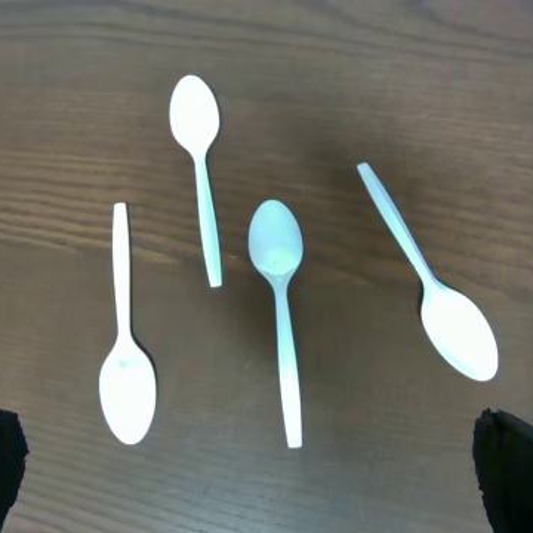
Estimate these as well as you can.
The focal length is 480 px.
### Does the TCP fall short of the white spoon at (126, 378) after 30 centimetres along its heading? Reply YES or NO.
NO.

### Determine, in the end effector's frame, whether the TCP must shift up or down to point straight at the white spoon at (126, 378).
Down.

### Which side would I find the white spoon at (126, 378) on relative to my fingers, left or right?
Left.

